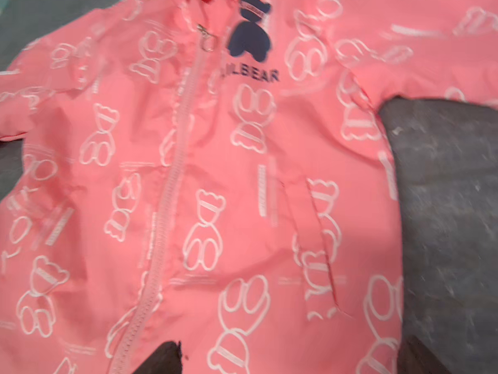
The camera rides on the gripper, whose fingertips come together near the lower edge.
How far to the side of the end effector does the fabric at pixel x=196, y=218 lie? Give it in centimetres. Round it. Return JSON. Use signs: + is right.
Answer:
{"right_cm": -9}
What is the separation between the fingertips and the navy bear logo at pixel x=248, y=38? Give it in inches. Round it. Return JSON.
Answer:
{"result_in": 11}
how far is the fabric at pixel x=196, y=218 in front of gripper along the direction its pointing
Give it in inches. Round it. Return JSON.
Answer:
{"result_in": 7}
